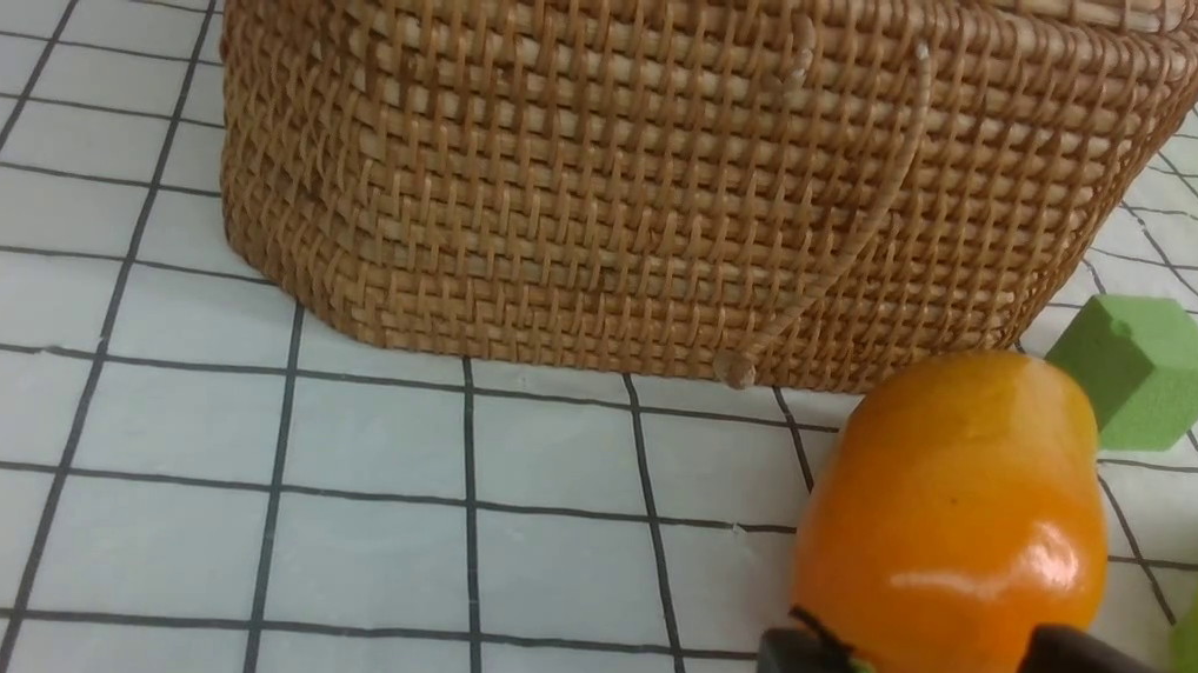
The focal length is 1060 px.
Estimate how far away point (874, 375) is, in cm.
32.8
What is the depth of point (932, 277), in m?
0.304
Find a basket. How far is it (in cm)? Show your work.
Position in the image: (634, 177)
Opposite edges: (221, 195), (1123, 195)
Apparent size = 1123 - 221 = 902 px
Real size ≈ 25.5 cm
Depth = focal length × real size / apparent size = 1060 × 25.5 / 902 = 30.0 cm
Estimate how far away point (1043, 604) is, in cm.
19.9
